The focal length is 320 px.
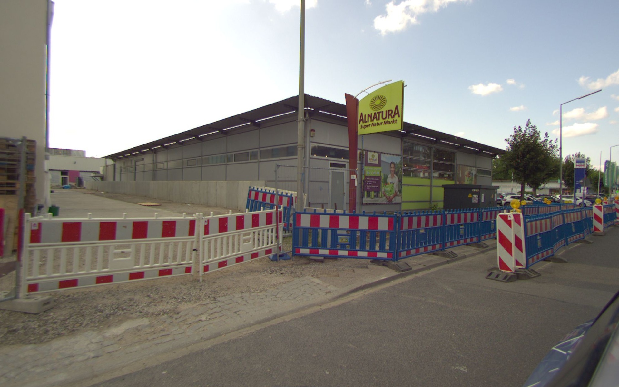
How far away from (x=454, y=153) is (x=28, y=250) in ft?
82.9

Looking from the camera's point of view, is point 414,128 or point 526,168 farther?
point 526,168

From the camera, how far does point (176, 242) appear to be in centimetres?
744

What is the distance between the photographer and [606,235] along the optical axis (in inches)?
478

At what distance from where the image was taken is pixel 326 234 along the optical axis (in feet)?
24.0

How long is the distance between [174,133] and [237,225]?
741 inches

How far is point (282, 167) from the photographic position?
15601mm

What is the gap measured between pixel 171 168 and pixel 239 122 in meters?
12.7

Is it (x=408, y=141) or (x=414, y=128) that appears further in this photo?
(x=408, y=141)

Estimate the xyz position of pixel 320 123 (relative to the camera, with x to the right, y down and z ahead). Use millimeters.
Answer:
(688, -2943, 14671)

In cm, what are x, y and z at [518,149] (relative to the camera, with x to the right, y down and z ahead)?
(1622, -293, 2429)

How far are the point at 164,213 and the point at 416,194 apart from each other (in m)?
15.1

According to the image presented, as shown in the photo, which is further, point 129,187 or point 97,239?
point 129,187

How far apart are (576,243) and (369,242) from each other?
6774mm

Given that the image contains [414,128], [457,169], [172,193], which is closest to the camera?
[414,128]

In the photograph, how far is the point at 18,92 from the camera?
27.5 feet

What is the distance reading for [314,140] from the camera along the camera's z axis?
1452 cm

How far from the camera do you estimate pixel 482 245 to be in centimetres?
929

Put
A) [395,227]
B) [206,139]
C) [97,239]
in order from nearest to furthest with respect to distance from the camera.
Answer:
[97,239] < [395,227] < [206,139]

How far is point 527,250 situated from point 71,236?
25.4 ft

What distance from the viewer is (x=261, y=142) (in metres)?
16.9

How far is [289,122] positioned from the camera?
15216mm

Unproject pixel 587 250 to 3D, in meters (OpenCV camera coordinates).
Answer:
(7.64, 1.59, 8.67)
